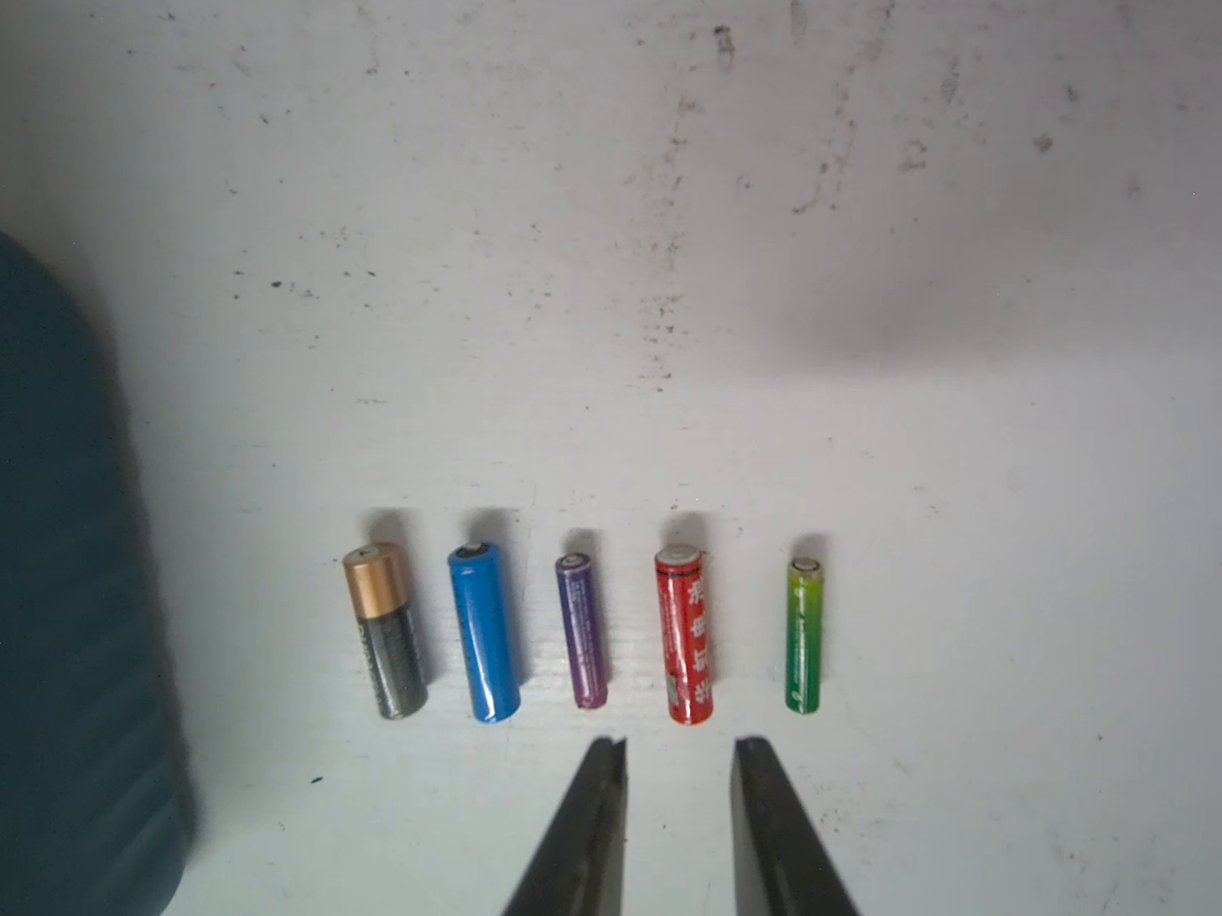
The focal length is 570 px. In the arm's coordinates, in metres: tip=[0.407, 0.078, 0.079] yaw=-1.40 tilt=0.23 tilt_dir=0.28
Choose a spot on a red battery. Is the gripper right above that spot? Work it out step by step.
Red battery: pixel (678, 564)
Where the gripper would land: (672, 593)
Error right in the picture: about 0.001 m
Error up in the picture: about 0.008 m
Picture right, in the arm's axes = (cos(yaw), sin(yaw)) = (cos(-1.40), sin(-1.40)) = (0.170, -0.985)
Picture up, in the arm's axes = (-sin(yaw), cos(yaw)) = (0.985, 0.170)
Move = error right * picture right + error up * picture up = 0.001 * (0.170, -0.985) + 0.008 * (0.985, 0.170) = (0.008, 0.000) m
Goal = tip + move = (0.407, 0.078) + (0.008, 0.000) = (0.415, 0.078) m
Distance to move = sqrt(0.008^2 + 0.000^2) = 0.008 m
Lined up (within 0.02 m)? 0.008 < 0.02, so yes
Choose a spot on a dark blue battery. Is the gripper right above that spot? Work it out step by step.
Dark blue battery: pixel (476, 561)
Where the gripper would land: (672, 593)
Error right in the picture: about -0.054 m
Error up in the picture: about 0.007 m
Picture right, in the arm's axes = (cos(yaw), sin(yaw)) = (cos(-1.40), sin(-1.40)) = (0.170, -0.985)
Picture up, in the arm's axes = (-sin(yaw), cos(yaw)) = (0.985, 0.170)
Move = error right * picture right + error up * picture up = -0.054 * (0.170, -0.985) + 0.007 * (0.985, 0.170) = (-0.002, 0.054) m
Goal = tip + move = (0.407, 0.078) + (-0.002, 0.054) = (0.405, 0.132) m
Distance to move = sqrt((-0.002)^2 + 0.054^2) = 0.054 m
Lined up (within 0.02 m)? 0.054 >= 0.02, so no
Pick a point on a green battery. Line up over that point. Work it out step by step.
Green battery: pixel (807, 579)
Where the gripper would land: (672, 593)
Error right in the picture: about 0.037 m
Error up in the picture: about 0.003 m
Picture right, in the arm's axes = (cos(yaw), sin(yaw)) = (cos(-1.40), sin(-1.40)) = (0.170, -0.985)
Picture up, in the arm's axes = (-sin(yaw), cos(yaw)) = (0.985, 0.170)
Move = error right * picture right + error up * picture up = 0.037 * (0.170, -0.985) + 0.003 * (0.985, 0.170) = (0.009, -0.036) m
Goal = tip + move = (0.407, 0.078) + (0.009, -0.036) = (0.416, 0.042) m
Distance to move = sqrt(0.009^2 + (-0.036)^2) = 0.037 m
Lined up to begin with (within 0.02 m)? 0.037 >= 0.02, so no
